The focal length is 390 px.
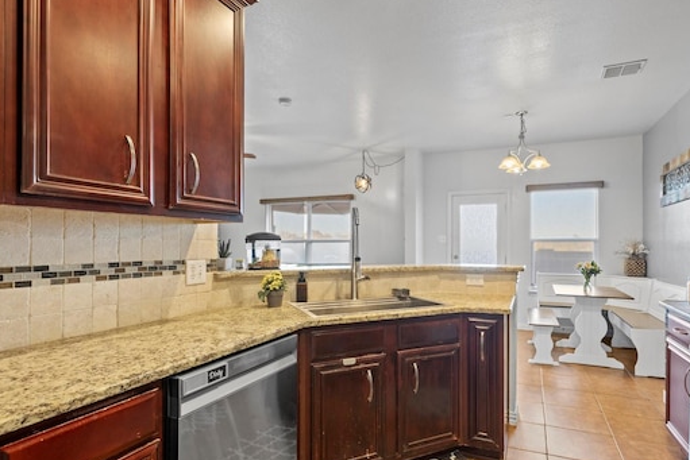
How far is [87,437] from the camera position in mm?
966

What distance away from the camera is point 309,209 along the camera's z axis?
711 centimetres

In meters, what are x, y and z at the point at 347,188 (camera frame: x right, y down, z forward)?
(0.08, -0.71, 6.72)

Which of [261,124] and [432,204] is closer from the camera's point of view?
[261,124]

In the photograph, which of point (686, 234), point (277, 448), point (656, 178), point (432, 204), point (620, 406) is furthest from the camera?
point (432, 204)

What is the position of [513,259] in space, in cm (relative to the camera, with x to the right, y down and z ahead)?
(251, 44, 549)

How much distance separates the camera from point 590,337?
12.3ft

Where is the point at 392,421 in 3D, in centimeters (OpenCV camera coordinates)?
(25, 101, 197)

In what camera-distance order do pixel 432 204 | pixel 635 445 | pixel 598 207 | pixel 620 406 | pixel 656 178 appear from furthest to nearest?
pixel 432 204 → pixel 598 207 → pixel 656 178 → pixel 620 406 → pixel 635 445

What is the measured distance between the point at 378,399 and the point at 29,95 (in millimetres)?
1799

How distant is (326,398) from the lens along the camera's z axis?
183 cm

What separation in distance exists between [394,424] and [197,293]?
4.06ft

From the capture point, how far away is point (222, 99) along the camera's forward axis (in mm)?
1741

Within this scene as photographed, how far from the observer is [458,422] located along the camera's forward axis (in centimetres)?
210

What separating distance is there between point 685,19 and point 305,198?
5.54 meters

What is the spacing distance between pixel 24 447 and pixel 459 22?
288 cm

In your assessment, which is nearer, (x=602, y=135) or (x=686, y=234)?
(x=686, y=234)

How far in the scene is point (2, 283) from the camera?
136 cm

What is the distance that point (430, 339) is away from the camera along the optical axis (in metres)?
2.05

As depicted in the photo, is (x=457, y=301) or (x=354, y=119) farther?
(x=354, y=119)

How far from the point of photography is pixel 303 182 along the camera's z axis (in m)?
7.10

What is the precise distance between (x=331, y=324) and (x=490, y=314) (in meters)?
0.90

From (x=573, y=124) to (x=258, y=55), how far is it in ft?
12.1
